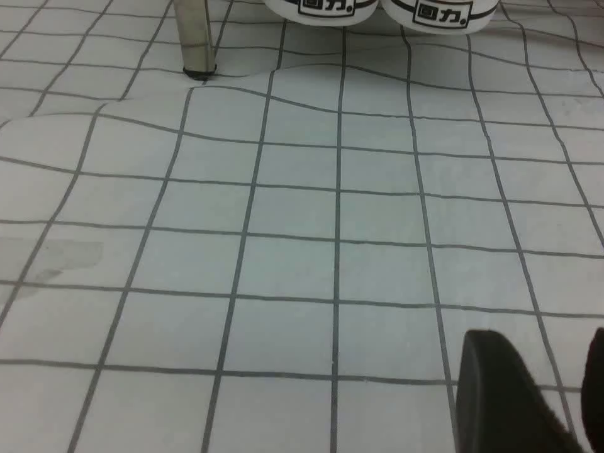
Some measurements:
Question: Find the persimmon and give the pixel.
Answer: I don't see the persimmon anywhere in the frame.

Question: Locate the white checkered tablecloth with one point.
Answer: (300, 251)

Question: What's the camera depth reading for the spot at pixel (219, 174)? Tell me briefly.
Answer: About 324 mm.

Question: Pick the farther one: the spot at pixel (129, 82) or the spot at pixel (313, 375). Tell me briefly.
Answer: The spot at pixel (129, 82).

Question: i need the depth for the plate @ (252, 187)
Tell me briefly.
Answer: This image doesn't seem to have a plate in it.

